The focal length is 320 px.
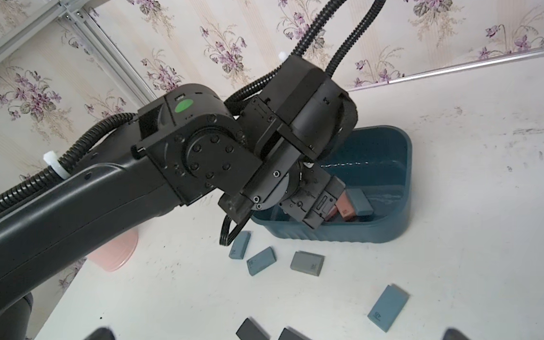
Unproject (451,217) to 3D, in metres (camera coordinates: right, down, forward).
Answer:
(0.232, 0.057, 0.421)

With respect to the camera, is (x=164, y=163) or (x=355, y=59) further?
(x=355, y=59)

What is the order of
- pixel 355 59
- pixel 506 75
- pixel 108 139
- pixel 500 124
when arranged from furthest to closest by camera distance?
pixel 355 59, pixel 506 75, pixel 500 124, pixel 108 139

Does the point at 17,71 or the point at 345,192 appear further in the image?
the point at 17,71

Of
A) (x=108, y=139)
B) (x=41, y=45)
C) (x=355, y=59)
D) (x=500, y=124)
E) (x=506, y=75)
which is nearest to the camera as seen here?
(x=108, y=139)

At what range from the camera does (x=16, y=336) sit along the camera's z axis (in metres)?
0.278

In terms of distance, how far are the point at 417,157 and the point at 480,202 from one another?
0.111m

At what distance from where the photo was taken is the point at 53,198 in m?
0.216

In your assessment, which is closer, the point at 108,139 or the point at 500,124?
the point at 108,139

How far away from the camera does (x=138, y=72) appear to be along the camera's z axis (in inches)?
35.66

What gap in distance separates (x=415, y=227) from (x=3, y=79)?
33.01 inches

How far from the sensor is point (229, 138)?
9.10 inches

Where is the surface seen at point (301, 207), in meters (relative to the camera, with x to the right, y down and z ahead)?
(0.036, 0.041, 0.384)

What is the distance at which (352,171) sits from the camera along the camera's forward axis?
1.764 feet

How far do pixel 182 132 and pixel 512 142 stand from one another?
0.452 metres

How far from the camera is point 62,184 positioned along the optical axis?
0.732 ft

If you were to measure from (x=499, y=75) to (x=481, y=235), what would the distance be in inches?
11.18

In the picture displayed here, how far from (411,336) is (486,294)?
91 mm

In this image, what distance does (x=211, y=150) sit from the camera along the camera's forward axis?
0.751 ft

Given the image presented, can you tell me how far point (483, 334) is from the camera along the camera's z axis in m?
0.333

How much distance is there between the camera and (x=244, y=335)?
17.51 inches

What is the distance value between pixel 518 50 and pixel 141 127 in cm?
64.2

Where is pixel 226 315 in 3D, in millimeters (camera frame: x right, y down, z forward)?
(-67, 201, 485)
